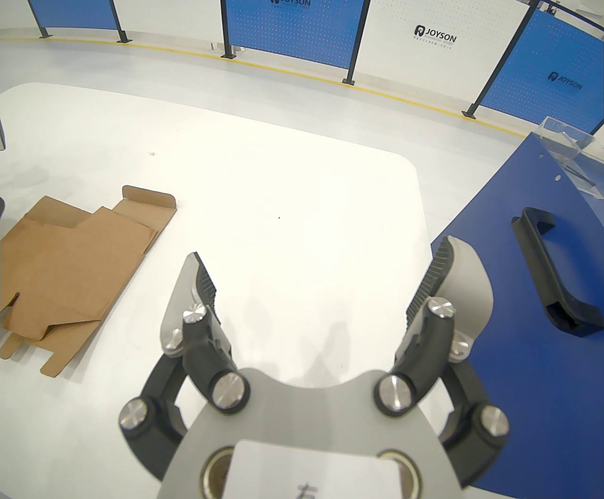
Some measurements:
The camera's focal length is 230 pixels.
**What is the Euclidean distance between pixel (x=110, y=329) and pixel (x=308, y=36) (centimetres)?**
Approx. 344.2 centimeters.

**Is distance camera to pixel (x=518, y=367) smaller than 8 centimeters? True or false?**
False.

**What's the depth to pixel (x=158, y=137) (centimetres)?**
Approx. 39.9 centimeters.

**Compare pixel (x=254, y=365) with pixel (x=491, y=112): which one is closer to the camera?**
Pixel (x=254, y=365).

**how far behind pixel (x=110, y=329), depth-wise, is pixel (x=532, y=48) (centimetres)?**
Approx. 188.9 centimeters.

